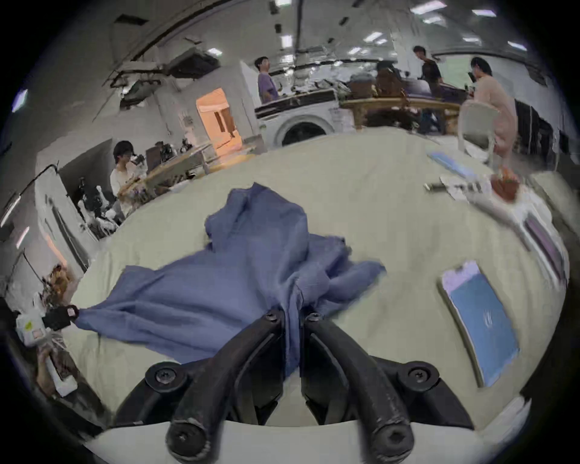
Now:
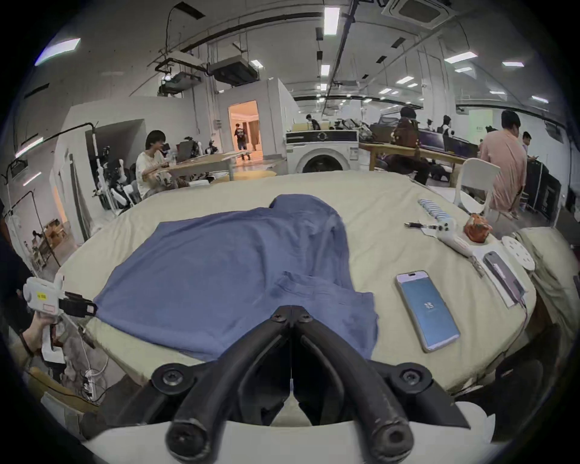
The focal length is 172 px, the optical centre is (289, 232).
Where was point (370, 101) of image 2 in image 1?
[340, 63]
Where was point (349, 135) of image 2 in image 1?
[325, 95]
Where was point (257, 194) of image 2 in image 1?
[231, 184]
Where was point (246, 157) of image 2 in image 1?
[225, 146]
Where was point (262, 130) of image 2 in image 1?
[235, 115]
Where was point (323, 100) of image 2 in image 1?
[291, 72]
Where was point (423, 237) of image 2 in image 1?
[453, 204]
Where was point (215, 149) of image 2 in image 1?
[190, 147]
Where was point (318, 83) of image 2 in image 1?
[282, 56]
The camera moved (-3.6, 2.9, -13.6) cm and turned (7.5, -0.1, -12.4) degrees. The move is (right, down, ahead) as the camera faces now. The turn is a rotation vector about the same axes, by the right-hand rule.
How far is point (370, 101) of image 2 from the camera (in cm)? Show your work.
Match in image 1: (340, 63)
Lens distortion: too large to triangulate
Estimated depth ≈ 581.4 cm
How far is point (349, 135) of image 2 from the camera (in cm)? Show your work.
Match in image 1: (325, 95)
Lens distortion: too large to triangulate
Estimated depth ≈ 115.1 cm
